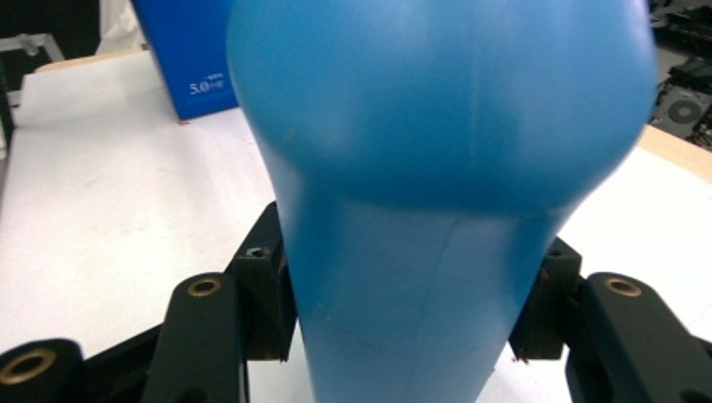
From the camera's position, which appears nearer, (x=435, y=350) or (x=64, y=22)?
(x=435, y=350)

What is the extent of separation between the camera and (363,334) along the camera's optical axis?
6.7 centimetres

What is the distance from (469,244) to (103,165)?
36.0cm

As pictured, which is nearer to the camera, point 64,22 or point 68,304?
point 68,304

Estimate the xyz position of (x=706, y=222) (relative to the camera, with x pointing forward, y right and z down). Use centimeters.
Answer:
(26.6, 25.7, 1.6)

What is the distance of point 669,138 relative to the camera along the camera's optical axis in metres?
0.379

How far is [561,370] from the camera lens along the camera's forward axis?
0.618 ft

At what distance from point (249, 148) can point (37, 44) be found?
66.54 inches

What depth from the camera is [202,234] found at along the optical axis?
0.844 ft

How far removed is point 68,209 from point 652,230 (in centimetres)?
43.3

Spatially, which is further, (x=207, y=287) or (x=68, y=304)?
(x=68, y=304)

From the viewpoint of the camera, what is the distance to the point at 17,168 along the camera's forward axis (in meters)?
0.313

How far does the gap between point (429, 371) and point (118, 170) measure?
0.328 meters

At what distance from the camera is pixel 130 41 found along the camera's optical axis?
56.83 inches

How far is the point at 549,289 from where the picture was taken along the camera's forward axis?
0.247 feet

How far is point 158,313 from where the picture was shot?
0.212 meters

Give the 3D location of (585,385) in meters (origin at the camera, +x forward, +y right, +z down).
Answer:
(0.066, 0.042, 0.033)
